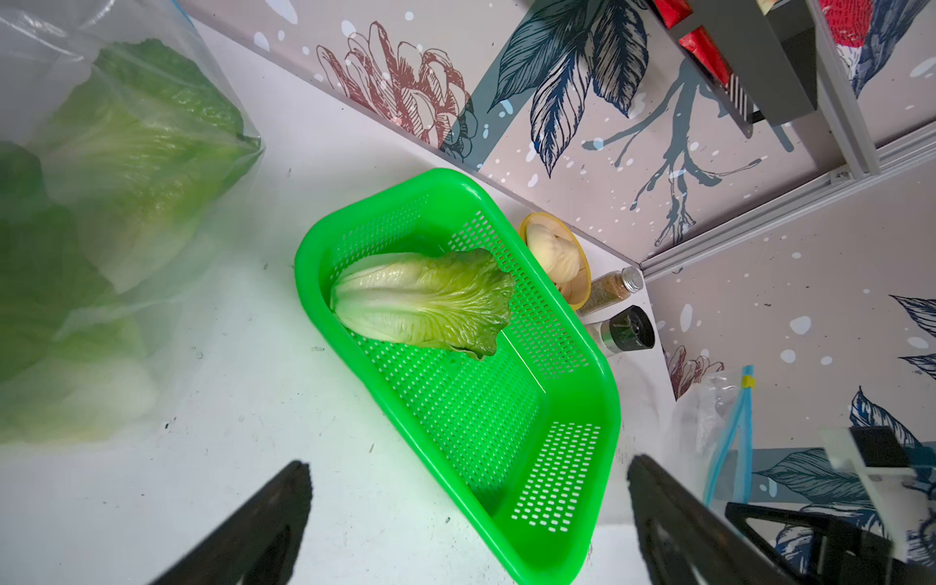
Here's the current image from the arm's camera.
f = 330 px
To keep a napkin apart from the bag @ (x=128, y=135), which side of the photo, right or left, should it be placed on?
right
Is a rightward sweep from the image centre the one that risks meeting the bag @ (x=128, y=135)?
no
